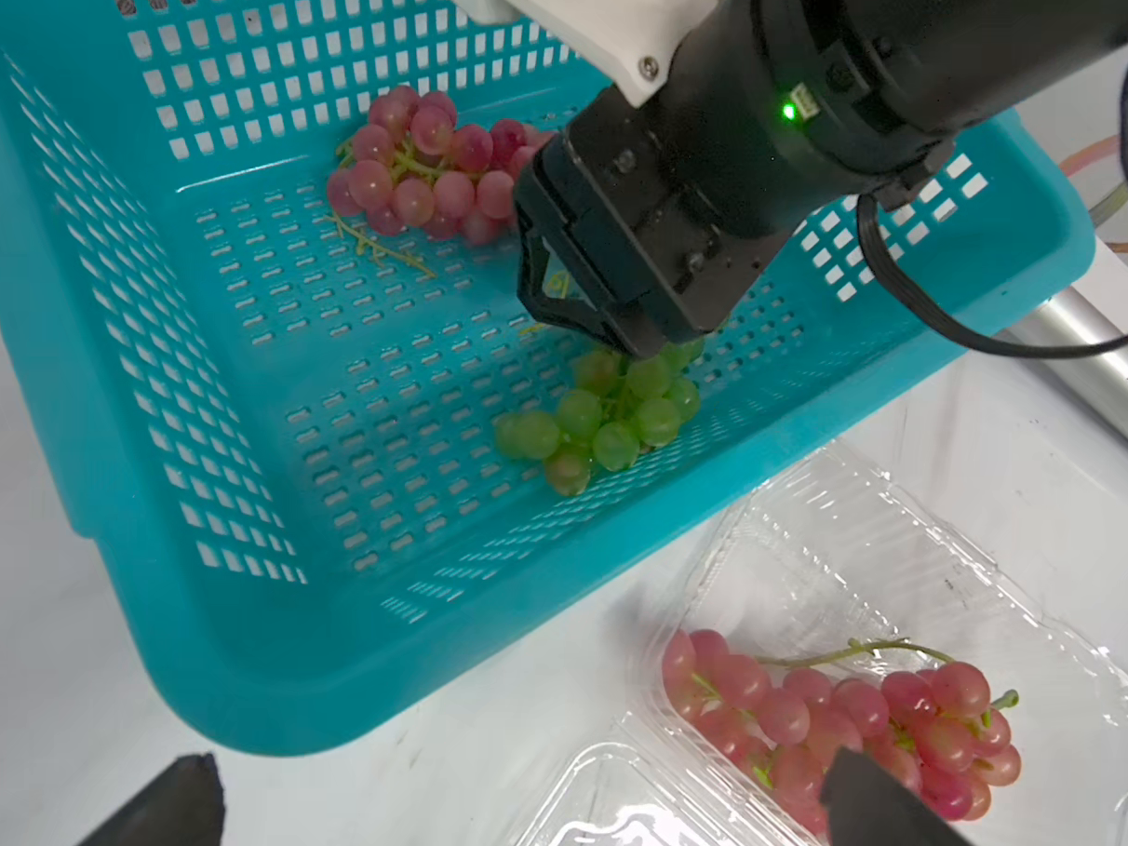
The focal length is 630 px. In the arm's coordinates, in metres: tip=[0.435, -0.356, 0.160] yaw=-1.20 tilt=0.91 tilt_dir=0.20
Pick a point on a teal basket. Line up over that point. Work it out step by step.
Teal basket: at (154, 51)
Going straight down, the gripper lands at: (440, 761)
Error right in the image ≈ -0.126 m
Error up in the image ≈ 0.228 m
Image right, in the arm's axes = (cos(yaw), sin(yaw)) = (cos(-1.20), sin(-1.20)) = (0.362, -0.932)
Image up, in the arm's axes = (-sin(yaw), cos(yaw)) = (0.932, 0.362)
Move = error right × image right + error up × image up = -0.126 × (0.362, -0.932) + 0.228 × (0.932, 0.362) = (0.167, 0.200) m
Target = tip + move = (0.435, -0.356) + (0.167, 0.200) = (0.602, -0.156) m
Distance to move = √(0.167² + 0.200²) = 0.261 m
Lined up to begin with (within 0.02 m)? 0.261 ≥ 0.02, so no
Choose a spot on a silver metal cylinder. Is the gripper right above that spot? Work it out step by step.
Silver metal cylinder: at (1121, 385)
Going straight down, the gripper lands at: (440, 761)
Error right in the image ≈ 0.346 m
Error up in the image ≈ 0.165 m
Image right, in the arm's axes = (cos(yaw), sin(yaw)) = (cos(-1.20), sin(-1.20)) = (0.362, -0.932)
Image up, in the arm's axes = (-sin(yaw), cos(yaw)) = (0.932, 0.362)
Move = error right × image right + error up × image up = 0.346 × (0.362, -0.932) + 0.165 × (0.932, 0.362) = (0.279, -0.263) m
Target = tip + move = (0.435, -0.356) + (0.279, -0.263) = (0.714, -0.619) m
Distance to move = √(0.279² + (-0.263)²) = 0.383 m
Lined up (within 0.02 m)? 0.383 ≥ 0.02, so no
